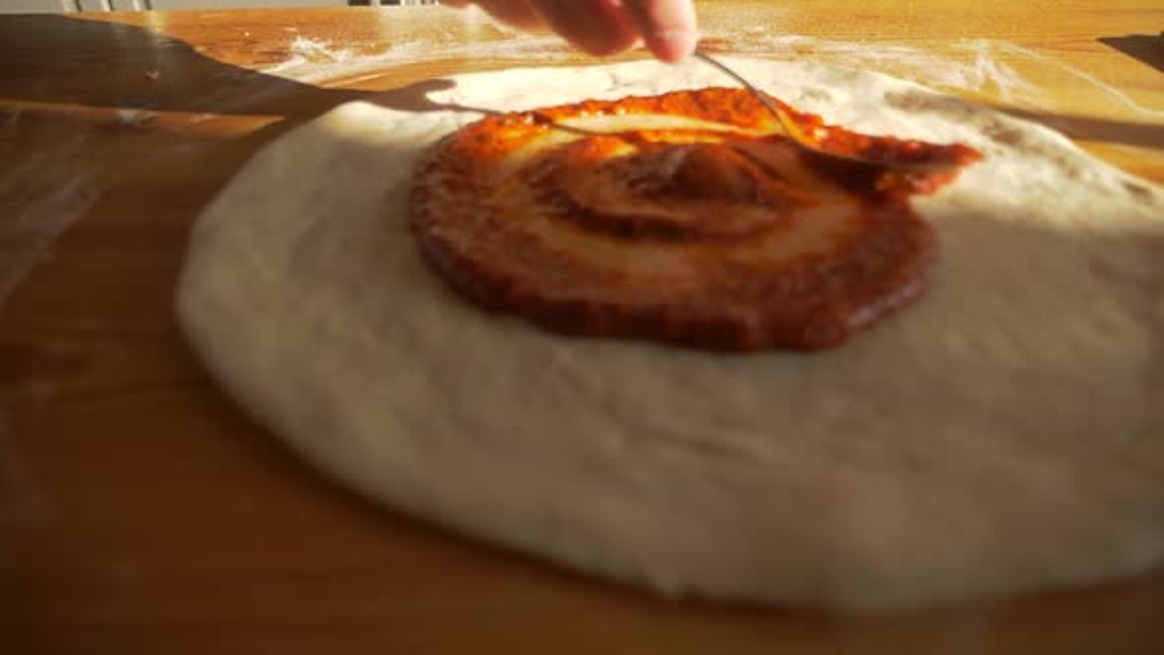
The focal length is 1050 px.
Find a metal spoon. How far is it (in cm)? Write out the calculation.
Location: (809, 141)
Endpoints: (695, 56), (955, 168)
Span in the image = √((955 - 695)² + (168 - 56)²) = 283 px
Physical span ≈ 11.2 cm
Distance from the camera = focal length · physical span / span in the image = 1050 · 11.2 / 283 = 41.6 cm
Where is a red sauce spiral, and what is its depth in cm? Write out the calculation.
Location: (677, 223)
Endpoints: (413, 208), (934, 239)
Span in the image = √((934 - 413)² + (239 - 208)²) = 522 px
Physical span ≈ 17.3 cm
Distance from the camera = focal length · physical span / span in the image = 1050 · 17.3 / 522 = 34.8 cm
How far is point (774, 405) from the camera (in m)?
0.293
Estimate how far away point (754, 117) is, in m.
0.431
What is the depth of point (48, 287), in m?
0.362
